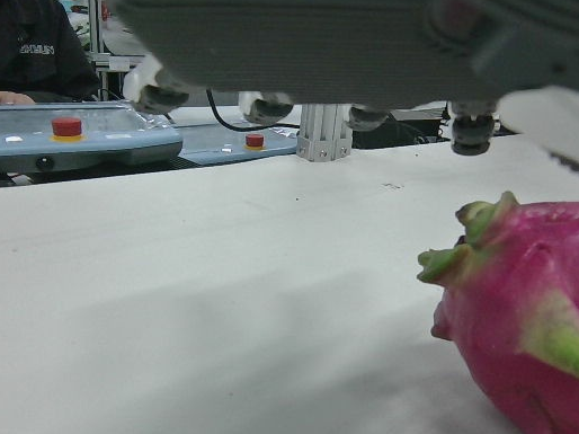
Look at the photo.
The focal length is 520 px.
depth from camera for point x=110, y=250
Give it in millimetres. Tell me briefly.
The photo places point x=110, y=250 at a depth of 371 millimeters.
Looking at this photo, what's the depth of point x=241, y=240, in millimetres? Tell me briefly.
The camera is separated from point x=241, y=240 by 404 millimeters.
Find the distance between point x=52, y=424 and the camera. Give it in millimetres. Answer in a sentence.
From where the picture was taken, point x=52, y=424 is about 222 millimeters away.
I want to know how far point x=489, y=342 is from the camera. Give it in millimetres. Tell me briefly.
From the lens, point x=489, y=342 is about 182 millimeters away.
Between point x=450, y=89 and point x=107, y=168, which is at greater depth? Answer in a sentence.
Of point x=450, y=89 and point x=107, y=168, the one farther from the camera is point x=107, y=168.
Camera-to-point x=305, y=431 range, in millimetres? Tell me briefly.
The range from the camera to point x=305, y=431 is 227 millimeters.
